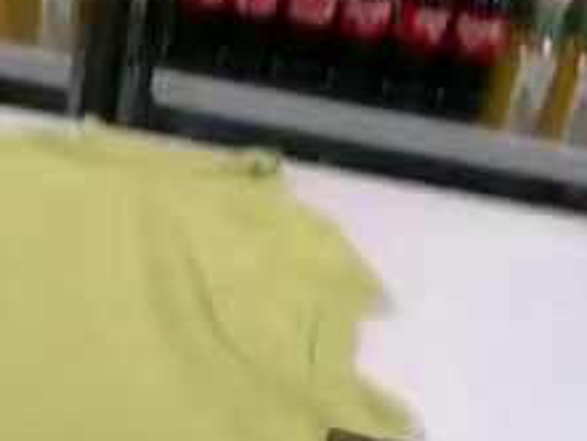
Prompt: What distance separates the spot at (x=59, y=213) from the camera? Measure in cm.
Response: approximately 42.8 centimeters

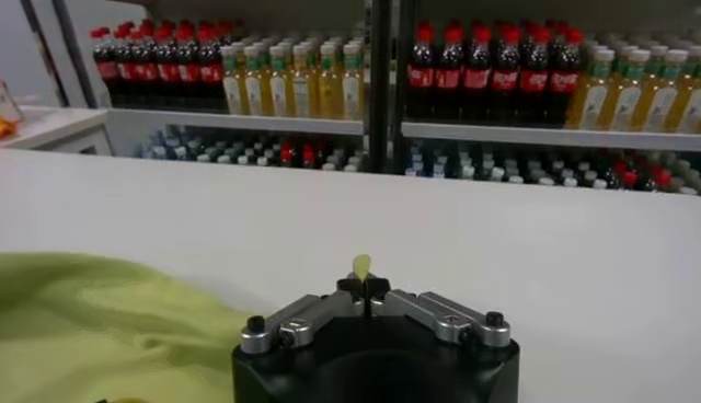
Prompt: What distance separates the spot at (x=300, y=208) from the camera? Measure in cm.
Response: approximately 47.1 centimeters

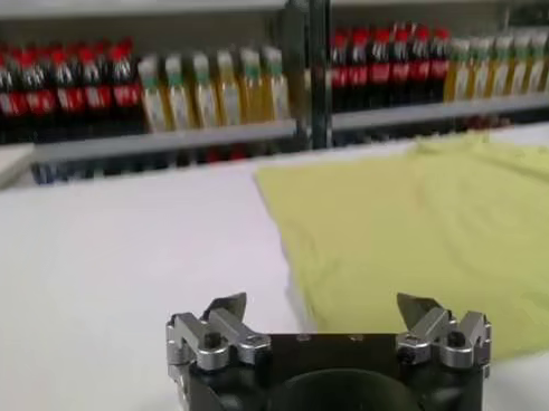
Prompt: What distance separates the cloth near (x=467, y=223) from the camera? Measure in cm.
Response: approximately 41.5 centimeters

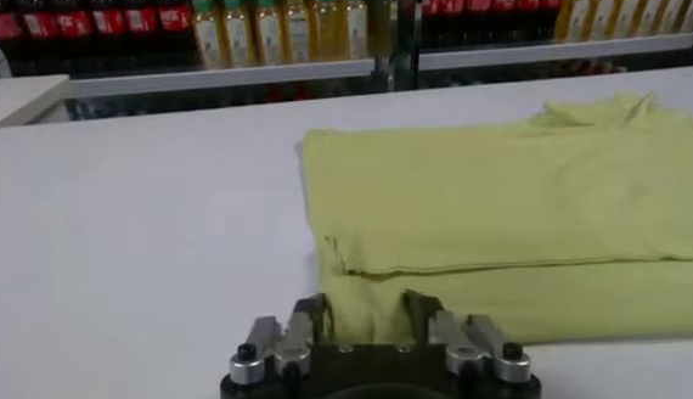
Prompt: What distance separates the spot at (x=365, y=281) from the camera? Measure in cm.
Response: approximately 25.0 centimeters

